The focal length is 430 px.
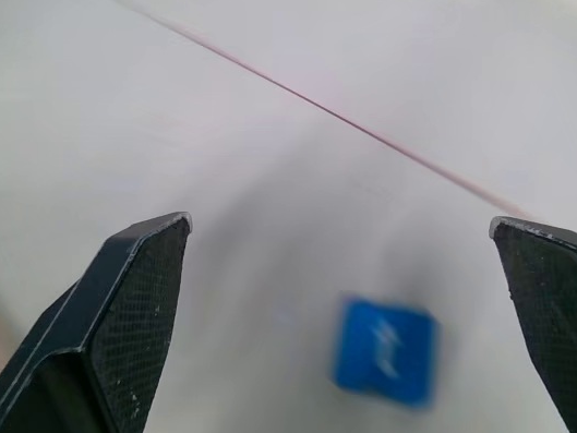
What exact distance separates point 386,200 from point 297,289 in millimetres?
56

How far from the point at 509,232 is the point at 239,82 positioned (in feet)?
0.53

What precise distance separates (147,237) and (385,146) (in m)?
0.14

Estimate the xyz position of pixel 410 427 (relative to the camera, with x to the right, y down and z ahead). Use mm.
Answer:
(34, 58, 122)

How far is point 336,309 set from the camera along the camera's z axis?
0.484 feet

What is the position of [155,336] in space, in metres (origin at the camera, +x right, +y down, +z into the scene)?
(-0.024, 0.022, 0.078)

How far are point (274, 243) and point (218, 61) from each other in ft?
0.39

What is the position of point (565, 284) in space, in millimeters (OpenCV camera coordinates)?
(49, 12, 78)

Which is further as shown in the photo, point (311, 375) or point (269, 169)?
point (269, 169)

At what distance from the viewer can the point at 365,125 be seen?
20.3 centimetres

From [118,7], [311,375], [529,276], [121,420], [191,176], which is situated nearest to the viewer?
[121,420]

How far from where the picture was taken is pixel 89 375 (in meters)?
0.06

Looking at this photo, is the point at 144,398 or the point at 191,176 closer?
the point at 144,398

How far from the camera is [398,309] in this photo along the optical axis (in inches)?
5.76

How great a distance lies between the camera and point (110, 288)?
0.07 meters

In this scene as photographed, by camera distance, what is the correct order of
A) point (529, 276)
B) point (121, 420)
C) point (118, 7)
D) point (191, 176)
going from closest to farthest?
point (121, 420) → point (529, 276) → point (191, 176) → point (118, 7)

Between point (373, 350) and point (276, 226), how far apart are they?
0.06 m

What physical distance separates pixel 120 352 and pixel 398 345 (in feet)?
0.32

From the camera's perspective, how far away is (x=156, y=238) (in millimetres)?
81

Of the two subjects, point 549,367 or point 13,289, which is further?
point 13,289

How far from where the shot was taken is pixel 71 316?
0.06 meters

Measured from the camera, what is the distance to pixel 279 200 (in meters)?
0.18

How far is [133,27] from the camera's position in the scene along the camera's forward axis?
0.24m
